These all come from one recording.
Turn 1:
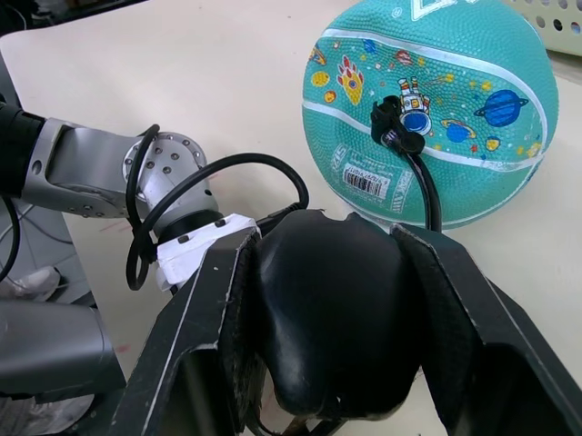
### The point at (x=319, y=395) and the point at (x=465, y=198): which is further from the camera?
The point at (x=465, y=198)

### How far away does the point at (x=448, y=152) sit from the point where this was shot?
21.3 cm

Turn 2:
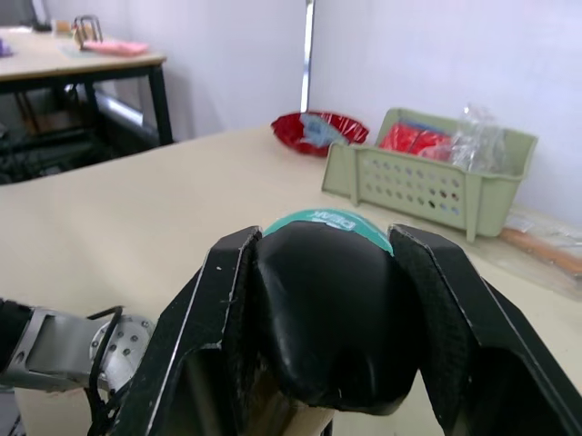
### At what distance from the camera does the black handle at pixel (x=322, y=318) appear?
6.6 cm

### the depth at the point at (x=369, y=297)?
7.0 cm

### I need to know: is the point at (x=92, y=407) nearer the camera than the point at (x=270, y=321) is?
No

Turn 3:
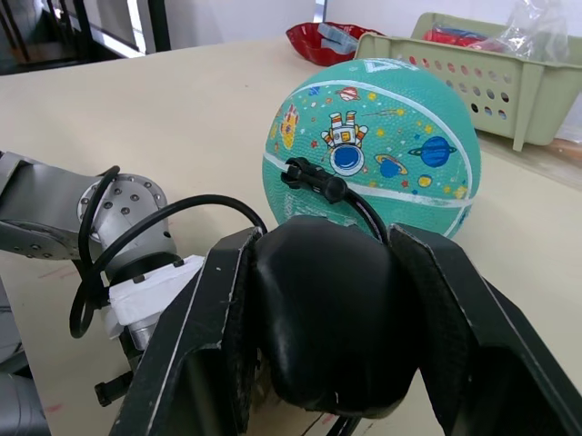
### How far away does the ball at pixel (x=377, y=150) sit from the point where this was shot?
23.4 cm

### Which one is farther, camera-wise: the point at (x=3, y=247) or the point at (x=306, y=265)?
The point at (x=3, y=247)

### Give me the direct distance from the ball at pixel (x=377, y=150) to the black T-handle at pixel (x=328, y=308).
18.2 cm

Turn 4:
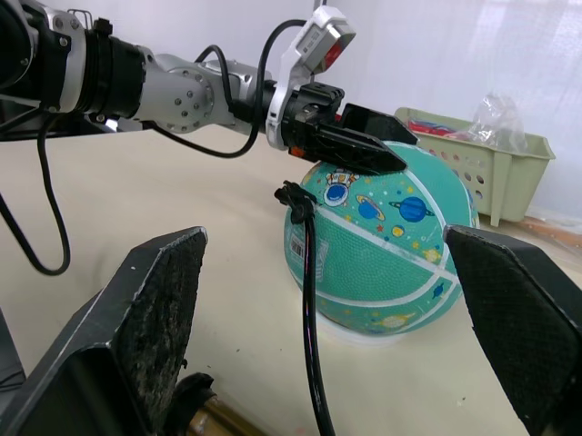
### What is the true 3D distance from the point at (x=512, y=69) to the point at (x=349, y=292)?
69.5 cm

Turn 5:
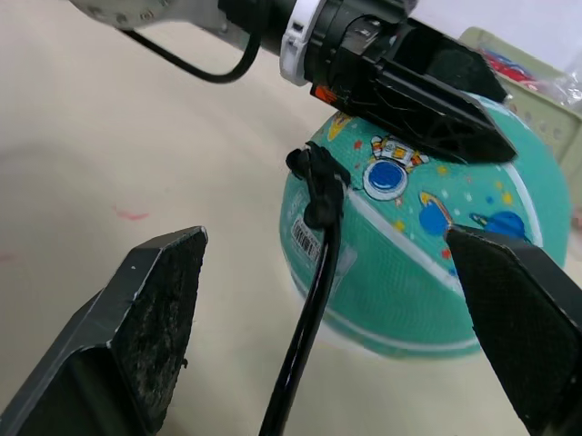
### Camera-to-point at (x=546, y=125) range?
42.7 cm

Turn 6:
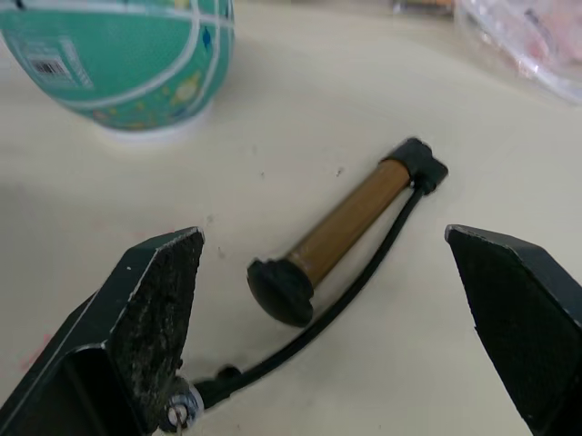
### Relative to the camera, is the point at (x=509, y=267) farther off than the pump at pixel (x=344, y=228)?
No

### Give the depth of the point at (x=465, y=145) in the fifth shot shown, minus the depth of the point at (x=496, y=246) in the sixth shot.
8.5 cm

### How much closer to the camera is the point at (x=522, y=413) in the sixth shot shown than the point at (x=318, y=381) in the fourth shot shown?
13.2 cm

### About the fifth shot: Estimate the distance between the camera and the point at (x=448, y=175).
16.8 cm

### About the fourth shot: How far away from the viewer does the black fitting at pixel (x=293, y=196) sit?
27.9 cm

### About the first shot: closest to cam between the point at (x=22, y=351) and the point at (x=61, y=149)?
The point at (x=61, y=149)

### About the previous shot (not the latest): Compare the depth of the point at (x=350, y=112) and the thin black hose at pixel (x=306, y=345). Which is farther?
The point at (x=350, y=112)

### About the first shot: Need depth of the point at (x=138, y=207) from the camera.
24.3 cm

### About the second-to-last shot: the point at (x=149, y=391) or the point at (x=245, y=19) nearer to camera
The point at (x=149, y=391)

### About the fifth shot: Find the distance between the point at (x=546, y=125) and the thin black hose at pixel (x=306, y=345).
45.2 cm

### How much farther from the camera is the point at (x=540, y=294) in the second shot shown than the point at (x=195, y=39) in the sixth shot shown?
22.2 cm

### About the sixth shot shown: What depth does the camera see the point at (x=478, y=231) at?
9.1 cm

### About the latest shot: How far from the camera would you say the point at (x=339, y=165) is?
28.4 cm

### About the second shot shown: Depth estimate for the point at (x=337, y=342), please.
6.4 cm

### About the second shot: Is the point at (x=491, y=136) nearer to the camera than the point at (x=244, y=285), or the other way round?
The point at (x=244, y=285)

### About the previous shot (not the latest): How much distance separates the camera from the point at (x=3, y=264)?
20.7 cm

